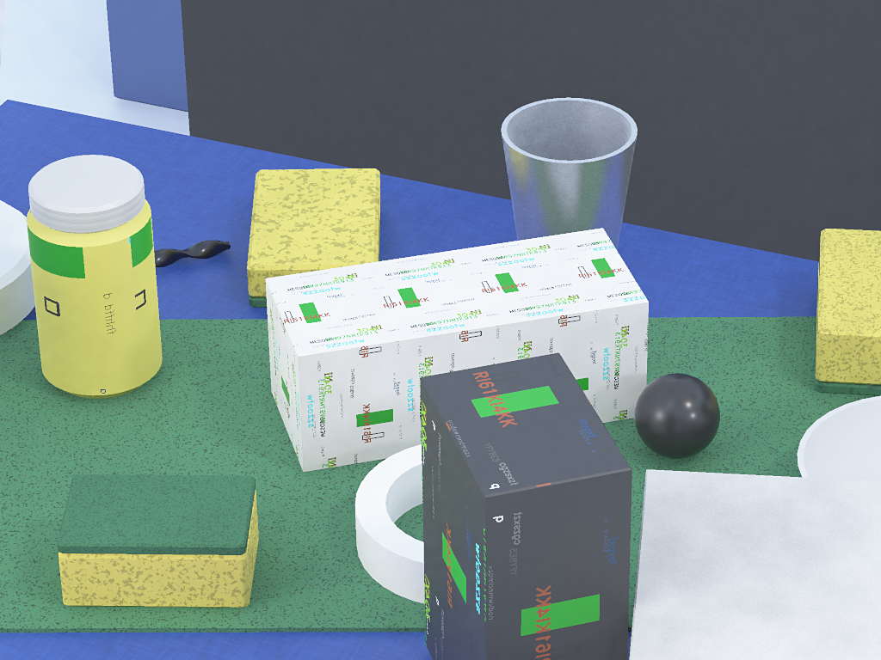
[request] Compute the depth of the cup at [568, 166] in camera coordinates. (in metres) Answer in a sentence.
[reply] In camera coordinates, the cup at [568, 166] has a depth of 1.58 m.
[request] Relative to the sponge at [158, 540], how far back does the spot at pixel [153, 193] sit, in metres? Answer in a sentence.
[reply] Seen from the camera, the spot at pixel [153, 193] lies further off than the sponge at [158, 540] by about 0.35 m.
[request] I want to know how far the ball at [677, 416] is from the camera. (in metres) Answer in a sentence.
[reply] In camera coordinates, the ball at [677, 416] has a depth of 1.47 m.
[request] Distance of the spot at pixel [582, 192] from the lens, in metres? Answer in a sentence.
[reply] Along the camera's viewing axis, the spot at pixel [582, 192] is 1.59 m out.
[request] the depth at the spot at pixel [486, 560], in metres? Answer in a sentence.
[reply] The spot at pixel [486, 560] is at a depth of 1.23 m.
